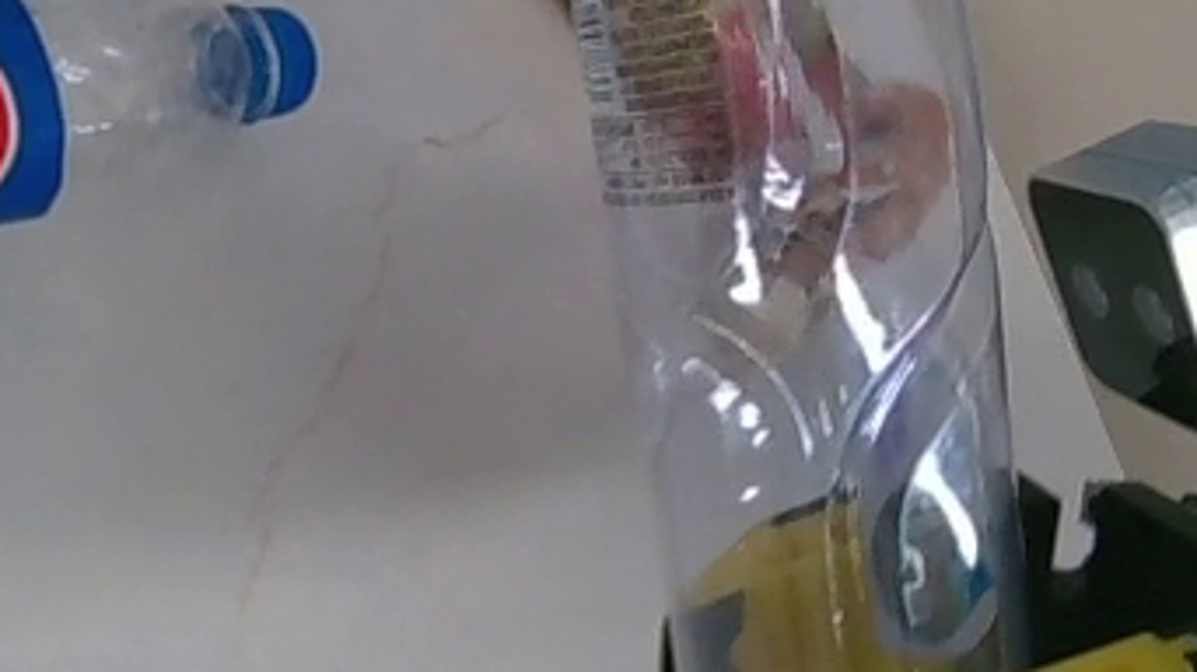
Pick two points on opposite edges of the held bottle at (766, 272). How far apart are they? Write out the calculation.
True size ≈ 5.3 cm
Endpoints: (618, 296), (992, 238)
Apparent size = √((992 − 618)² + (296 − 238)²) = 378 px
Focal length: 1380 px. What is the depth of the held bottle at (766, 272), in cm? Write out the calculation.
Depth = focal length × true size ÷ apparent size = 1380 × 5.3 ÷ 378 = 19.3 cm
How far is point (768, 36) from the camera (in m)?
0.182
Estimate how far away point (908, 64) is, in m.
0.184
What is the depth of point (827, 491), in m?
0.200
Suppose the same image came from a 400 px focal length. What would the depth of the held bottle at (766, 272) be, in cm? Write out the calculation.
Depth = focal length × true size ÷ apparent size = 400 × 5.3 ÷ 378 = 5.6 cm
